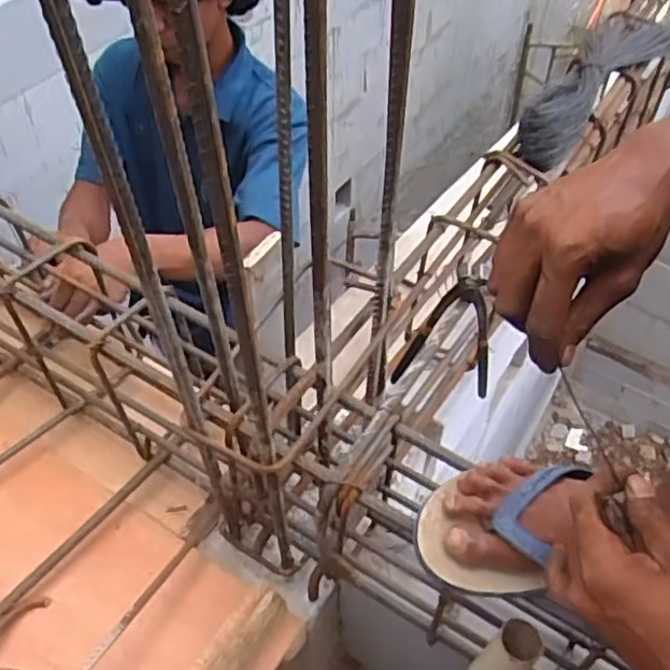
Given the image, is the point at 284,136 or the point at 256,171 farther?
the point at 256,171

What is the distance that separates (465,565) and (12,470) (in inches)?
23.15

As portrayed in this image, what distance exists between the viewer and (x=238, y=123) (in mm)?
1111

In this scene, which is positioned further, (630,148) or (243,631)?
(243,631)

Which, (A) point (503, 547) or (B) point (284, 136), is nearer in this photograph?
(A) point (503, 547)

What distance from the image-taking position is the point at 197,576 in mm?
789

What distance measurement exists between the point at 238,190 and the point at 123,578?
0.605 meters

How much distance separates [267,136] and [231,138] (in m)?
0.056

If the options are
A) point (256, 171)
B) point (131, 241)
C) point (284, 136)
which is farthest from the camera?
point (256, 171)

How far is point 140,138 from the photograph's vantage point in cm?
118.1

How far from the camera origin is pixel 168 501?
85.0cm

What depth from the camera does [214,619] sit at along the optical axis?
77.4 cm

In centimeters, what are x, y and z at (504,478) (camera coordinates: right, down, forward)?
(14.3, 12.0, 57.1)

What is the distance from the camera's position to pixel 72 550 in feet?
2.599

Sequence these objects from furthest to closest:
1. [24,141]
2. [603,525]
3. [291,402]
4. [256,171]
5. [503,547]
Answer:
[24,141], [256,171], [291,402], [503,547], [603,525]

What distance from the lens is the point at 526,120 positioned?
92.6cm

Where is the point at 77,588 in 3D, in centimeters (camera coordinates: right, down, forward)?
(-28.6, 28.4, 77.4)

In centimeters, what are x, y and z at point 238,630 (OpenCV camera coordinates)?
(-9.8, 30.1, 69.6)

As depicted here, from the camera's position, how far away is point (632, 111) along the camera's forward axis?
1.163m

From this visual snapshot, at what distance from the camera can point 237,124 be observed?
1.102 meters

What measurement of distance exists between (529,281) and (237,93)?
85.5 centimetres

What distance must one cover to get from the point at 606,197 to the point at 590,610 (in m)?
0.235

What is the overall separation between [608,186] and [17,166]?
1.727 meters
